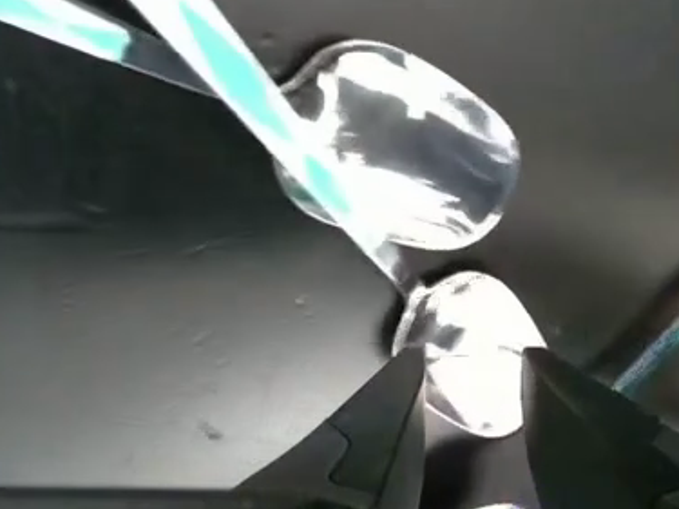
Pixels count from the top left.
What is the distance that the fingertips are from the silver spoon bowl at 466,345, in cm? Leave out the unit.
4.5

